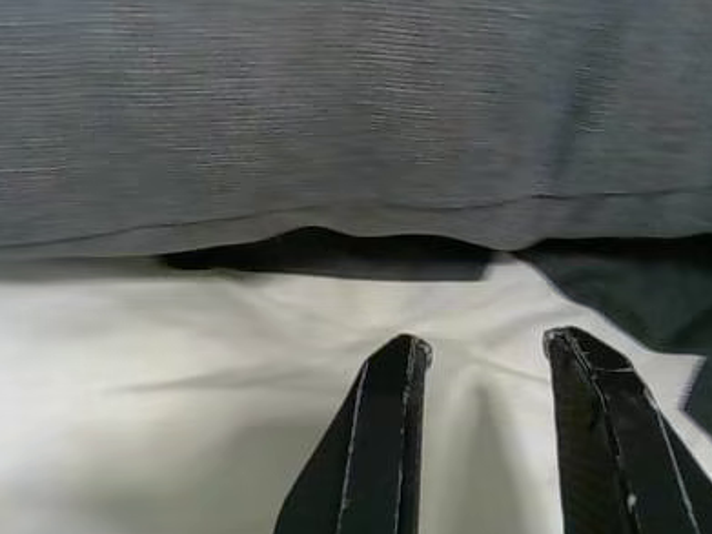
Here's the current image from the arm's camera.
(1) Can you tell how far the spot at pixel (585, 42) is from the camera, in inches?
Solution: 4.8 inches.
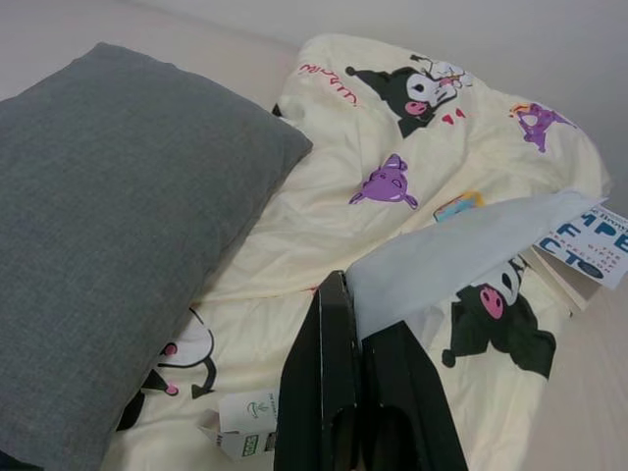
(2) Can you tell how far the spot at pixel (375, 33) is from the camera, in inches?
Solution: 31.8 inches.
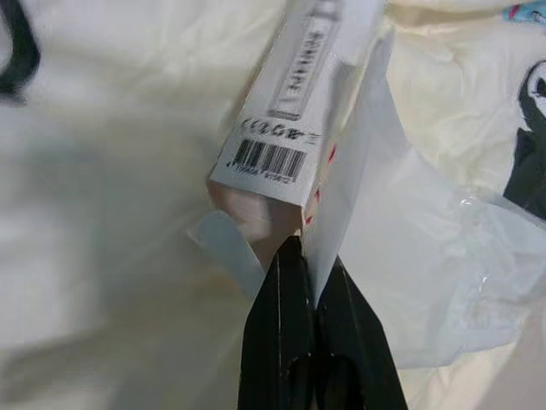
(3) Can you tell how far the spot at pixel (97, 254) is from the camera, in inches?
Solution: 4.1 inches.
